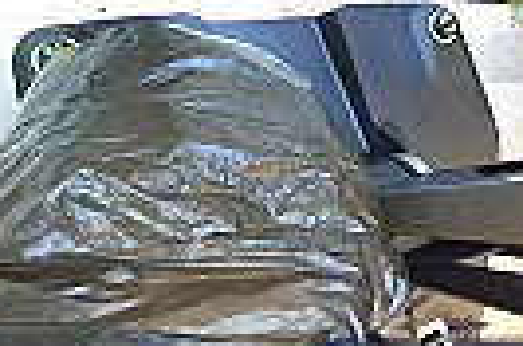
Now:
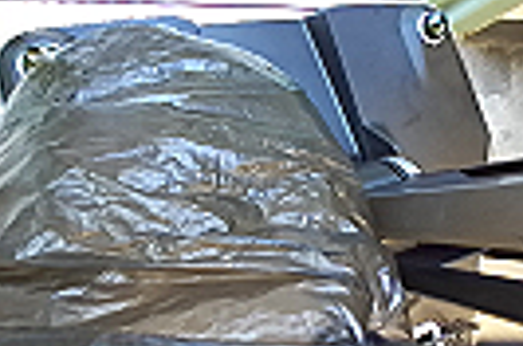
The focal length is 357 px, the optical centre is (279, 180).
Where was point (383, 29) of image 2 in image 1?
[394, 28]
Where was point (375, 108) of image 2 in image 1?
[385, 105]
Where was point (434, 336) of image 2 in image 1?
[442, 335]
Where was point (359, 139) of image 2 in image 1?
[367, 133]
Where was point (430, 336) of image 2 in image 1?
[436, 335]
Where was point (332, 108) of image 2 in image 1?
[342, 106]
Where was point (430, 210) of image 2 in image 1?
[446, 204]
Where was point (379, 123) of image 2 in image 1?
[386, 120]
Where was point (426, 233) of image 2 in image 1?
[439, 230]
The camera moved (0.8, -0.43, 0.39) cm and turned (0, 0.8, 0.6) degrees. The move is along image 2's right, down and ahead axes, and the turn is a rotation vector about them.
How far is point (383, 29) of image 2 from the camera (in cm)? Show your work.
In image 1: (394, 28)
Lens distortion: small
With the camera's turn undone = (394, 28) rotated by (0, -0.8, -0.6) degrees = (387, 27)
Disparity in x = 387 - 383 = 4 px, too small to triangulate
Estimated depth ≈ 54.7 cm
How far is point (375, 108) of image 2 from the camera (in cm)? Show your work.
In image 1: (385, 105)
Lens distortion: small
With the camera's turn undone = (385, 105) rotated by (0, -0.8, -0.6) degrees = (379, 104)
Disparity in x = 379 - 375 = 4 px, too small to triangulate
Estimated depth ≈ 52.0 cm
